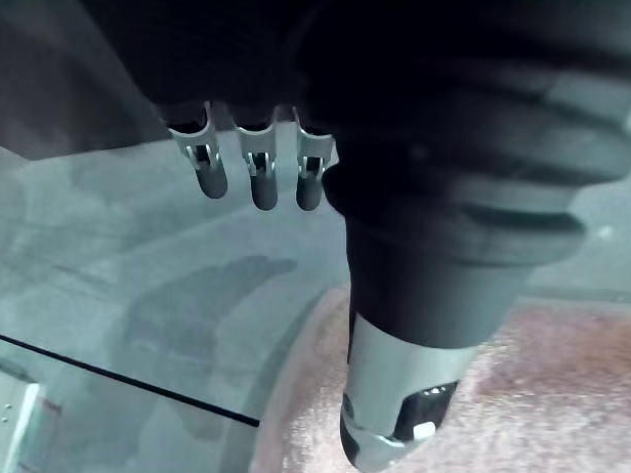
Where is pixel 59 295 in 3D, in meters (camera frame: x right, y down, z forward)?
(-0.250, 0.058, 0.305)

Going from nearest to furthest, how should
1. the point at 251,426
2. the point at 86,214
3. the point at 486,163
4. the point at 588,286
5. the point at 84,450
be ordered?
the point at 486,163 < the point at 588,286 < the point at 251,426 < the point at 84,450 < the point at 86,214

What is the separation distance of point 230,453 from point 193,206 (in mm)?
187

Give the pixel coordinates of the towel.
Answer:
(518, 393)

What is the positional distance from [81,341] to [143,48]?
29.9 centimetres

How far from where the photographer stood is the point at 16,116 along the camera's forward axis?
344mm

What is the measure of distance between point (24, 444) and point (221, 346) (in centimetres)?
22.3

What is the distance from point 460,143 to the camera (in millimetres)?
46

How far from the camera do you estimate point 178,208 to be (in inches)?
10.84

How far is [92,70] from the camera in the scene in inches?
10.32

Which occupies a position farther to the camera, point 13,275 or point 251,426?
point 13,275

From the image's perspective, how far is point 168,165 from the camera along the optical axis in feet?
0.98

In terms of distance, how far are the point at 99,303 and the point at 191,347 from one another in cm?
11.7

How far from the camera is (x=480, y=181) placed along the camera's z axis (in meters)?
0.05

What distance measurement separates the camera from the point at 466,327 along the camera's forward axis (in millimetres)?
68

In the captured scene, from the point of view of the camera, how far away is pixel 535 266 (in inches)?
2.25

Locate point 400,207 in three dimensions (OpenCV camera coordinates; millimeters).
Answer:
(16, -5, 57)

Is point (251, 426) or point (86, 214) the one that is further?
point (86, 214)
